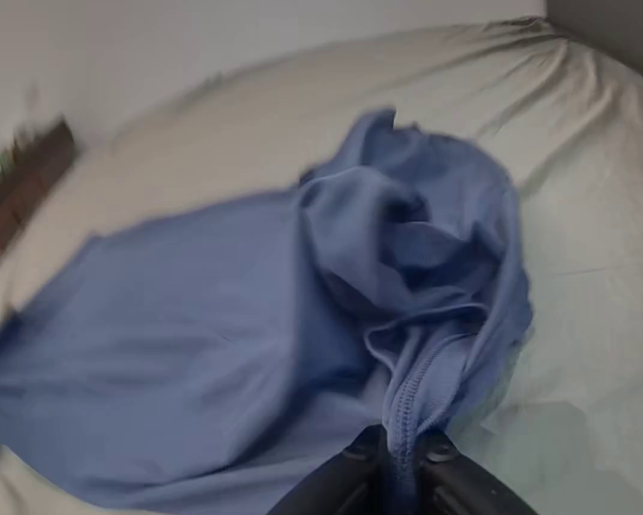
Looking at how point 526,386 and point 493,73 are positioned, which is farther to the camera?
point 493,73

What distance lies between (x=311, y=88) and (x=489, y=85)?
0.39 metres

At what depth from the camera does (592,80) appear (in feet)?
1.36

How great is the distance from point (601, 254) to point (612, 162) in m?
0.15

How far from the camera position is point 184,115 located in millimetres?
1009

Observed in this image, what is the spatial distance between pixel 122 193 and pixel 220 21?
0.85 m

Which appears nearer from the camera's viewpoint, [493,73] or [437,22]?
[493,73]

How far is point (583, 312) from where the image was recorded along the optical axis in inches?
6.89

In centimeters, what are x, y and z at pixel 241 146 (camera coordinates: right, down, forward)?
(-14.7, -19.1, 57.7)

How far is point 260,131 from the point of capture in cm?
59.9

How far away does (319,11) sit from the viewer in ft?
3.38

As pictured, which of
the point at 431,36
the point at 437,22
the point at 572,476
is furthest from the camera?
the point at 437,22

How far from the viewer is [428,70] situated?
1.957ft

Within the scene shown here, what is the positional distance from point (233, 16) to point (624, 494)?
1.51 meters

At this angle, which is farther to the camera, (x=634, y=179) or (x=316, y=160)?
(x=316, y=160)

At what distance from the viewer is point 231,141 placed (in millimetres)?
619

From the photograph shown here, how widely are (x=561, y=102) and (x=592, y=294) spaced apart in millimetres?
359

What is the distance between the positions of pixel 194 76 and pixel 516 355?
5.004ft

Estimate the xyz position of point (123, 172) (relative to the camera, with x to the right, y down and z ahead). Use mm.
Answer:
(-536, -223, 814)

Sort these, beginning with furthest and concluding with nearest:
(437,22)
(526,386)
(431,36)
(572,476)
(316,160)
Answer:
(437,22) → (431,36) → (316,160) → (526,386) → (572,476)

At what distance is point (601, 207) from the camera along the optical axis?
0.23 metres

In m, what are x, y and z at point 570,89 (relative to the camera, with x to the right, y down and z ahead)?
(0.377, -0.287, 0.403)

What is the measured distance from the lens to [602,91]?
377 mm
